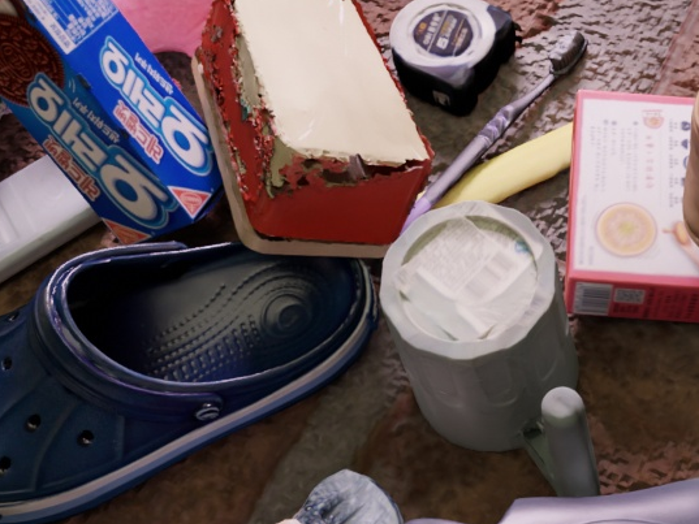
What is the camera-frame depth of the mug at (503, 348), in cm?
54.6
